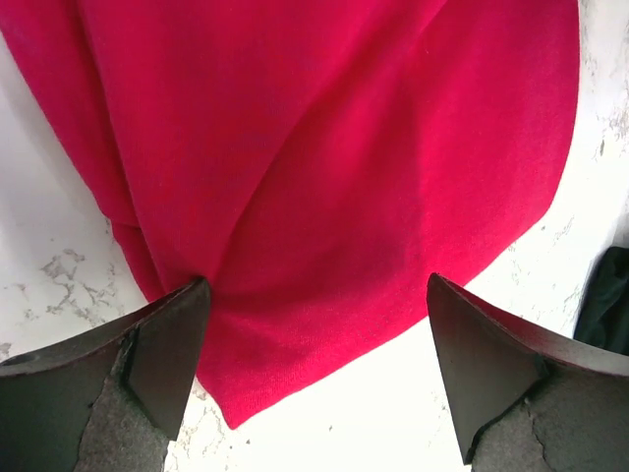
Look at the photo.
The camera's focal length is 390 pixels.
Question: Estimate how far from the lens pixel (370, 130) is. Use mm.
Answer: Roughly 157 millimetres

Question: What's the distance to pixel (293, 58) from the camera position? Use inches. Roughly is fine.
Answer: Roughly 5 inches

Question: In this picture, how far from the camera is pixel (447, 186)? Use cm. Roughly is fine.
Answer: Roughly 18 centimetres

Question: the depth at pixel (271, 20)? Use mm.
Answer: Roughly 124 millimetres

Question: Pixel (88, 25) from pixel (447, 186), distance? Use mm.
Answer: Roughly 150 millimetres

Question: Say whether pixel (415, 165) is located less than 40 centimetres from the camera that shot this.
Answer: Yes

